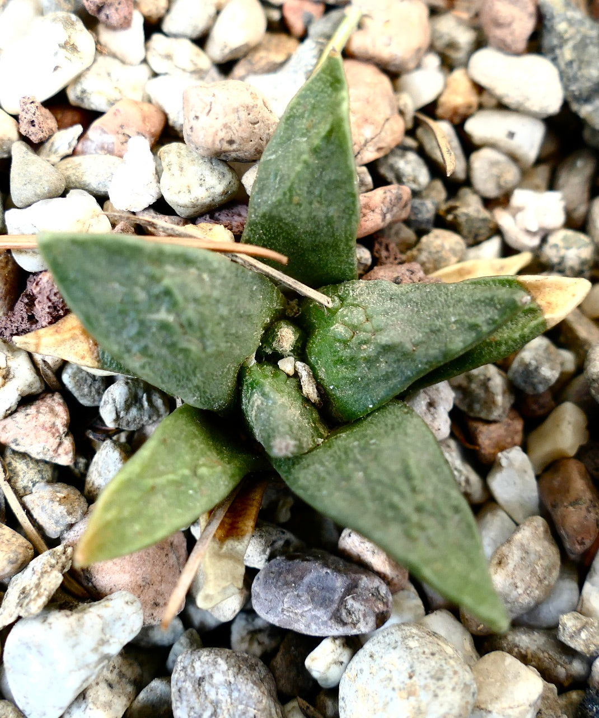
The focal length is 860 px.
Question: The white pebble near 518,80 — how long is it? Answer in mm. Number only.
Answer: 12

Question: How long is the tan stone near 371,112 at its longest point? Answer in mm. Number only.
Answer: 11

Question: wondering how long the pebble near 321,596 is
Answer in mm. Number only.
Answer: 13

